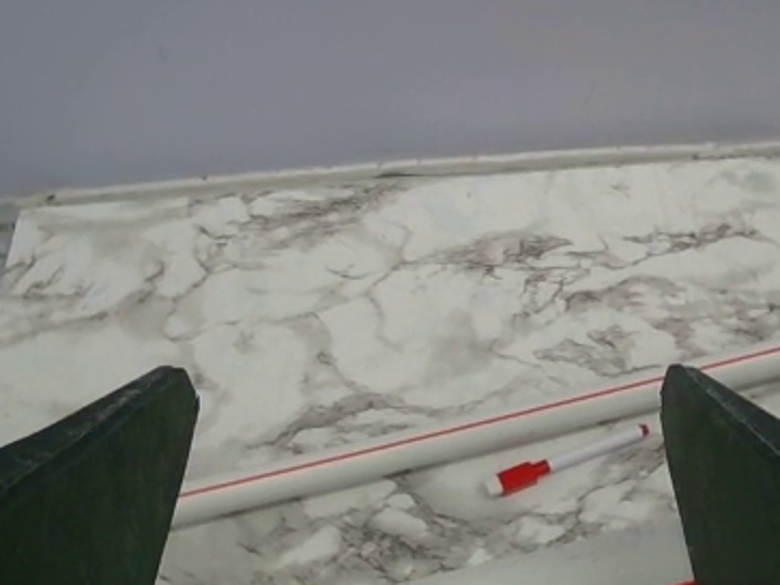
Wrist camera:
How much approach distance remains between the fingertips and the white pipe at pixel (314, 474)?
The white pipe at pixel (314, 474) is 167mm ahead.
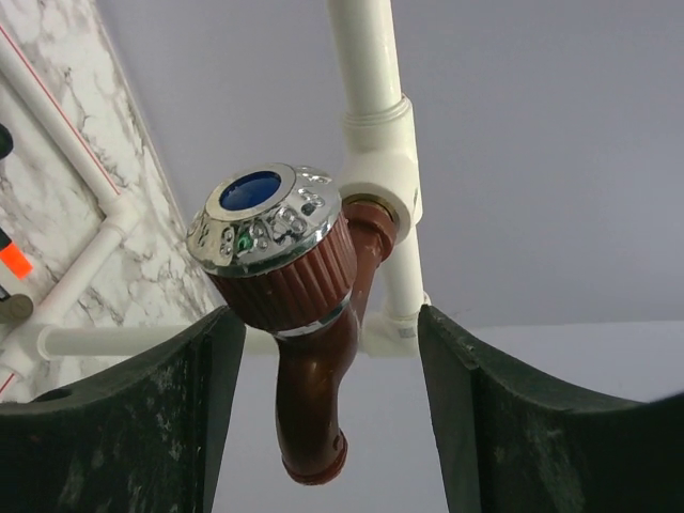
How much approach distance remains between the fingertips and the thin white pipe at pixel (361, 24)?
The thin white pipe at pixel (361, 24) is 79mm ahead.
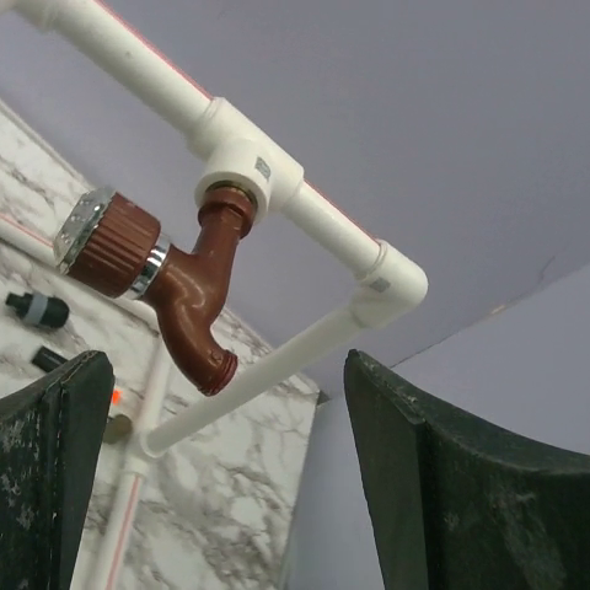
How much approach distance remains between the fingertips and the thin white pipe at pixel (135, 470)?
The thin white pipe at pixel (135, 470) is 116mm ahead.
